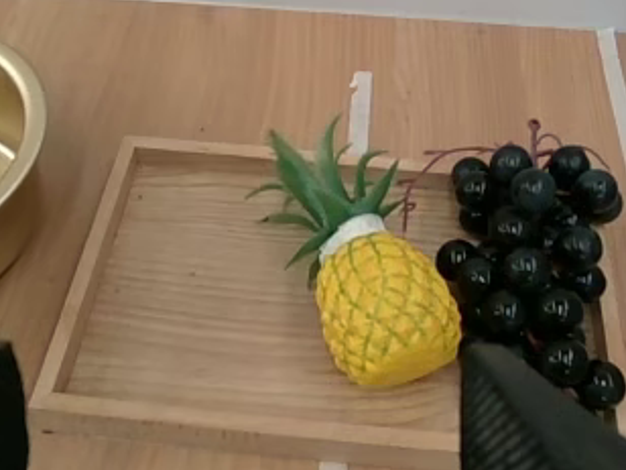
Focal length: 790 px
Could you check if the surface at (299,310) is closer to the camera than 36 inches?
Yes.
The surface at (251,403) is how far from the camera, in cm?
Roughly 36.5 centimetres from the viewpoint.
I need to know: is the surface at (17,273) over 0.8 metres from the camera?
No.
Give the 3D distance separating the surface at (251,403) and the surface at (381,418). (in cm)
It's about 5.9 centimetres.
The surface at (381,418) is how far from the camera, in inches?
Roughly 14.2 inches from the viewpoint.
